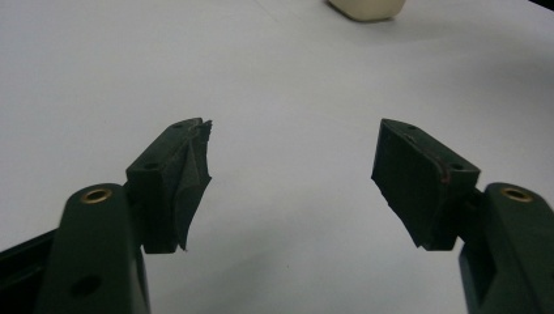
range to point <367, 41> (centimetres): 30.6
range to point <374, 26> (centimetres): 33.3
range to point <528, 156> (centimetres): 21.4
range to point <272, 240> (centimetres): 13.9
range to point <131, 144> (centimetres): 16.5
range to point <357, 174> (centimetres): 17.6
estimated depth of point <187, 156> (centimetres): 9.0
